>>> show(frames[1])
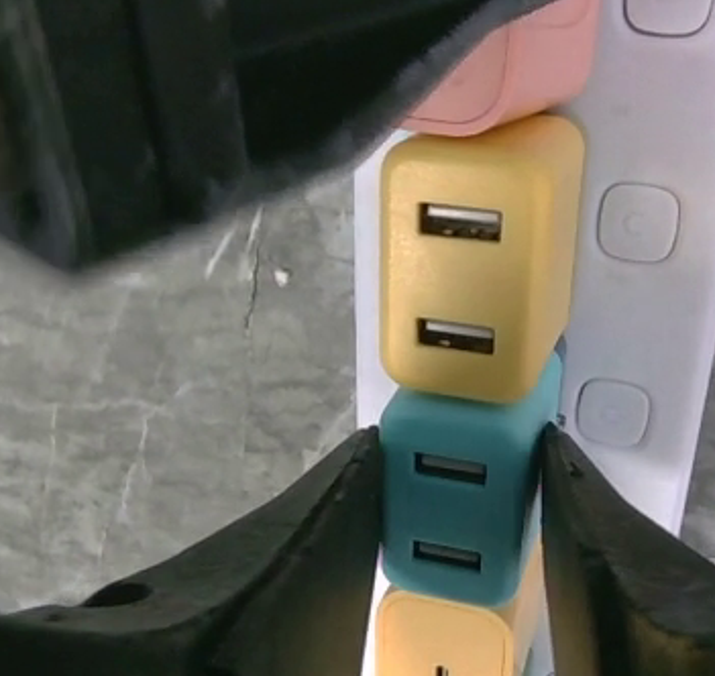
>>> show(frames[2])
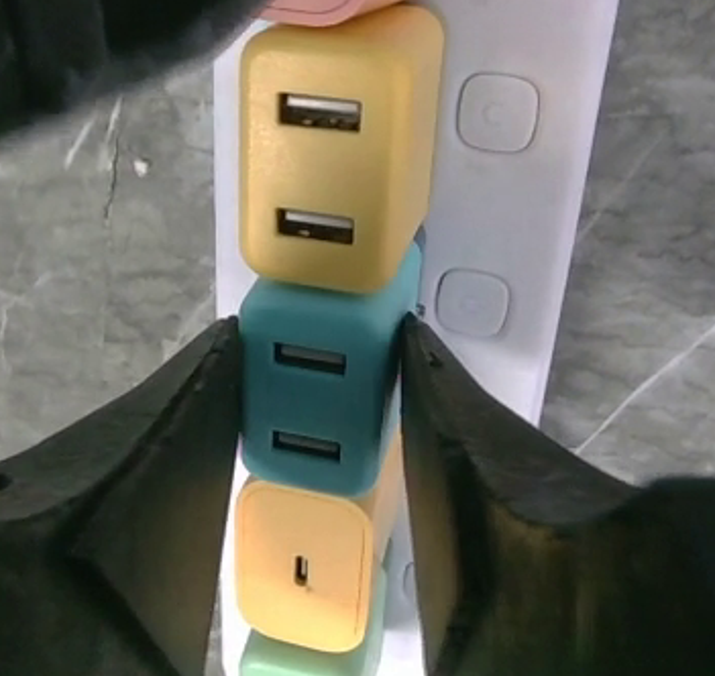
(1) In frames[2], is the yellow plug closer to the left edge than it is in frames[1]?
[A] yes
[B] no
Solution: A
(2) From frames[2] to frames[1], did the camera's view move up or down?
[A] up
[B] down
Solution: A
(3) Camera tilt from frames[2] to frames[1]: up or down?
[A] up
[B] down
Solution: A
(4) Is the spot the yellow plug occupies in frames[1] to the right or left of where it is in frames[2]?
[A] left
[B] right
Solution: B
